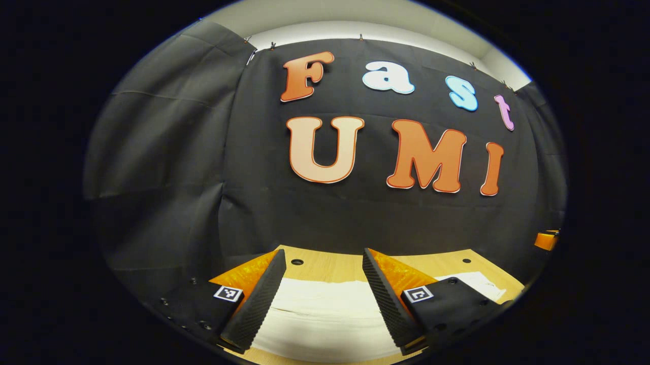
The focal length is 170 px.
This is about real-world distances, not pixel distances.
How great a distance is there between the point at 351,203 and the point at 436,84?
0.744m

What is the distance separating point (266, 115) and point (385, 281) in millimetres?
792

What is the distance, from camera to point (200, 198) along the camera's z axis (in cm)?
52.5

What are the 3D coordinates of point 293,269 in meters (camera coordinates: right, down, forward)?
(-0.122, 0.372, 0.552)

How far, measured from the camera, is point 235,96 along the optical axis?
0.562 meters

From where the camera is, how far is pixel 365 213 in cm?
64.7

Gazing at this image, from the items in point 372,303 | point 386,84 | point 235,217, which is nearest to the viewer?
point 372,303

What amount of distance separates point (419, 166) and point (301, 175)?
1.621 feet

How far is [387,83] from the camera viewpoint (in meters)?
0.535

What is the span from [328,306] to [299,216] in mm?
453

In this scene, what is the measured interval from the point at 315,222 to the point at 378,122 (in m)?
0.549

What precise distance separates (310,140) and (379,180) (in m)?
0.342

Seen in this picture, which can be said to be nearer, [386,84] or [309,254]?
[386,84]

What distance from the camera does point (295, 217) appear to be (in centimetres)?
71.2

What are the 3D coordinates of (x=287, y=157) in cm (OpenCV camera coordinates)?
(-16.3, -14.3, 69.0)

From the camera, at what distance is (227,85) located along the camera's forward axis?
1.657 ft

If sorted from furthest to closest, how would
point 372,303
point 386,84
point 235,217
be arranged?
1. point 235,217
2. point 386,84
3. point 372,303

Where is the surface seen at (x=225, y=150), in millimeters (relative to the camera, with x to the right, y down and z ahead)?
(-435, -182, 607)

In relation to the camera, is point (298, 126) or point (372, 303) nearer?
point (372, 303)

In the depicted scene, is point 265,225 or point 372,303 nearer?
point 372,303

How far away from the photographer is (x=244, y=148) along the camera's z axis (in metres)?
0.637

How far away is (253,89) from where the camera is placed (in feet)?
1.952

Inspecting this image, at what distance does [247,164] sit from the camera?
2.151 feet
